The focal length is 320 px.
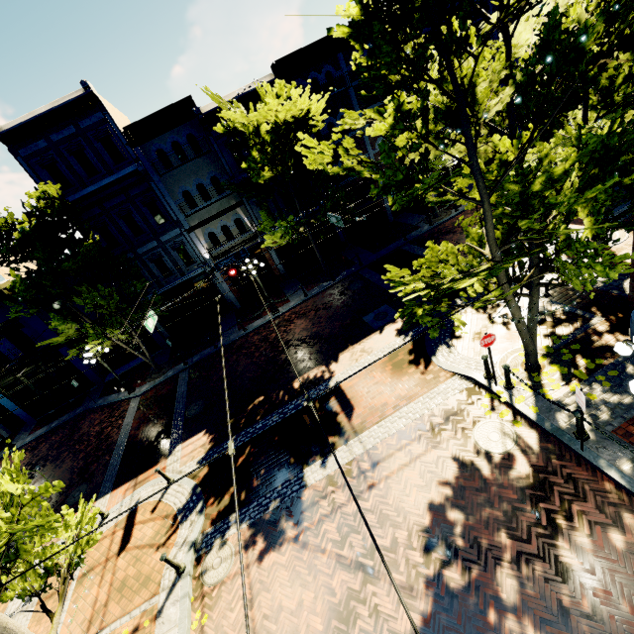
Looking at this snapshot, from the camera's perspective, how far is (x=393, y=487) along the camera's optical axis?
8.29 meters

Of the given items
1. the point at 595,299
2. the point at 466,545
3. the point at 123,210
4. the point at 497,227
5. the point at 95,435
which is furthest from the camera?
the point at 123,210

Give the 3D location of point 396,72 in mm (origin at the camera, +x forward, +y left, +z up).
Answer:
(5227, -1315, 4026)

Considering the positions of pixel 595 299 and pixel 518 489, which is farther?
pixel 595 299

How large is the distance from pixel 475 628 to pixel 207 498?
26.5 ft

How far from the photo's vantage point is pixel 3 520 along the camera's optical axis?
4.54 m

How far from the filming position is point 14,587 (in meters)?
6.41

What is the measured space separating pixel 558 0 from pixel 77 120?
815 inches

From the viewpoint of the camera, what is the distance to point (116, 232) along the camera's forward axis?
19516mm

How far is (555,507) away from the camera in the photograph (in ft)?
21.7

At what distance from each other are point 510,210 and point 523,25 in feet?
11.8

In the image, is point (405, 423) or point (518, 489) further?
point (405, 423)

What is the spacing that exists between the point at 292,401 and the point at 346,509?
490cm

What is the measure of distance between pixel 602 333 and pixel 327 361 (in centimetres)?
922

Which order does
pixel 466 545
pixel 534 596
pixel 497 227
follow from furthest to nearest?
pixel 497 227 → pixel 466 545 → pixel 534 596

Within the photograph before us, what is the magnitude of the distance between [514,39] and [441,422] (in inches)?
362

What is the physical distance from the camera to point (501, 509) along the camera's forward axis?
696cm

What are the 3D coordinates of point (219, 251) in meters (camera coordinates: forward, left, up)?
(21.50, 6.62, 4.47)

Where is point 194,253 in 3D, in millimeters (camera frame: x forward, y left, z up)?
(21031, 8117, 4239)

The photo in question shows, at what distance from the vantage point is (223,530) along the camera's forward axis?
933 centimetres

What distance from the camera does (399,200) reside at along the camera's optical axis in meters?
5.50

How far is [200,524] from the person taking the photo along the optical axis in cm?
971

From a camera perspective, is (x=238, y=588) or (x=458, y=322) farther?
(x=238, y=588)
